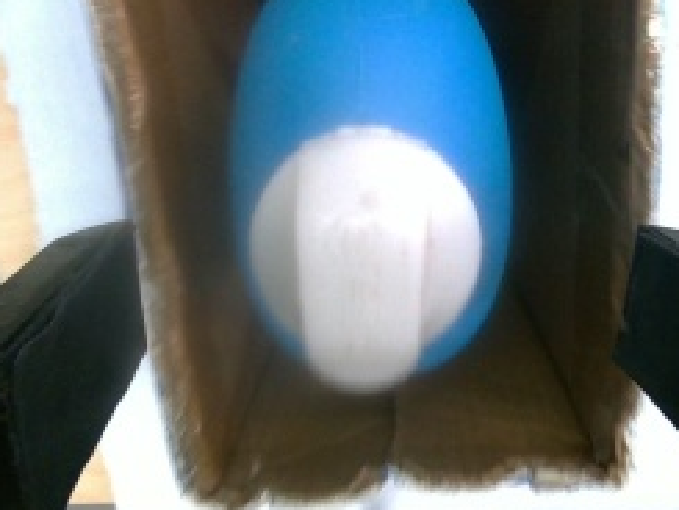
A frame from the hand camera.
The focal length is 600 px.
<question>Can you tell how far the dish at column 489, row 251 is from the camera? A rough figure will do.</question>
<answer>This photo doesn't show any dish.</answer>
<question>Depth estimate for the white cap at column 364, row 264, please. A rough figure will do.</question>
<answer>Its depth is about 0.08 m.</answer>
<question>distance from the surface at column 331, row 106 to the surface at column 70, row 328? A rough figure will do.</question>
<answer>Somewhere around 0.05 m.</answer>
<question>How far does the blue bottle at column 372, row 134 lie from the point of view of this shot? A rough figure will do.</question>
<answer>I'd say 0.08 m.</answer>
<question>How much farther from the camera is the surface at column 281, row 400 than the surface at column 106, row 347? A rough figure will do.</question>
<answer>It's 0.07 m farther away.</answer>
